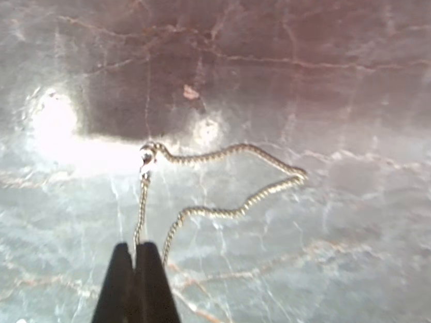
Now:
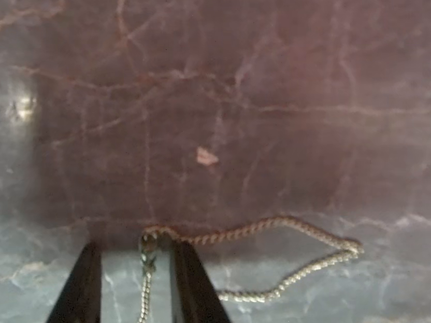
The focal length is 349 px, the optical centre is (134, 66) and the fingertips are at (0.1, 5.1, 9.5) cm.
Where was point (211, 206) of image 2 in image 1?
[193, 133]
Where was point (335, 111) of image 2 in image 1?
[282, 62]
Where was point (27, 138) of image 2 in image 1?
[65, 70]
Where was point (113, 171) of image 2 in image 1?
[123, 100]
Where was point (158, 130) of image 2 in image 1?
[156, 69]
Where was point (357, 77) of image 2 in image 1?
[296, 38]
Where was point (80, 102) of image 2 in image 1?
[104, 45]
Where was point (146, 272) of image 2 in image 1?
[143, 186]
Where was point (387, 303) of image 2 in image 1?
[330, 228]
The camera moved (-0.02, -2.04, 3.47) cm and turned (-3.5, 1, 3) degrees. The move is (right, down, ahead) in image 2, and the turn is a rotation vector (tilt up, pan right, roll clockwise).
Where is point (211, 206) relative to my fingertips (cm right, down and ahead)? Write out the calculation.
Match in image 1: (193, 133)
Lens distortion: small
Without the rotation = (193, 133) rotated by (3.5, -1, -3) degrees = (189, 108)
Disparity in y = 108 - 206 = -98 px
Pixels from centre = 108 - 66 = 42 px
Depth = (focal length * move down - pixels from centre * move ahead) / disparity = (349 * (-2.04) - 42 * 3.47) / (-98) = (-711.96 - 145.74) / (-98) = -857.7 / (-98) = 8.8 cm
Right of the camera ~ 1.9 cm
Down from the camera ~ 3.3 cm
From the fingertips = (right, down, depth) - fingertips = (1.9, 3.3, 8.8) - (0.1, 5.1, 9.5) = (1.8, -1.8, -0.7) cm
Between the fingers? no
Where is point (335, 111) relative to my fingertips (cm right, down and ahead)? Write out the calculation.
Match in image 1: (282, 62)
Lens distortion: small
Without the rotation = (282, 62) rotated by (3.5, -1, -3) degrees = (274, 33)
Disparity in y = 33 - 111 = -78 px
Pixels from centre = 33 - 66 = -33 px
Depth = (focal length * move down - pixels from centre * move ahead) / disparity = (349 * (-2.04) - (-33) * 3.47) / (-78) = (-711.96 - (-114.51)) / (-78) = -597.45 / (-78) = 7.7 cm
Right of the camera = (x - centre x) * depth / focal length = (335 - 134) * 7.7 / 349 = 4.4 cm
Down from the camera = (y - centre y) * depth / focal length = (111 - 66) * 7.7 / 349 = 1.0 cm
From the fingertips = (right, down, depth) - fingertips = (4.4, 1.0, 7.7) - (0.1, 5.1, 9.5) = (4.3, -4.1, -1.8) cm
Between the fingers? no
